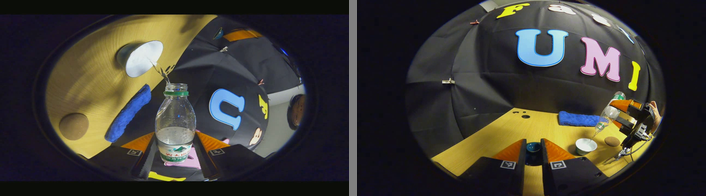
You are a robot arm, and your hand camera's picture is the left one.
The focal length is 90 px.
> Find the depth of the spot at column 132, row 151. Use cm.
7.4 cm
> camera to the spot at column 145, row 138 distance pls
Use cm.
11.8 cm
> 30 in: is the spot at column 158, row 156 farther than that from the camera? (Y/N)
N
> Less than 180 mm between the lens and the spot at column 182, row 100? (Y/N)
Y
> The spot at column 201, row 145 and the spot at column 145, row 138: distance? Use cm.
7.8 cm
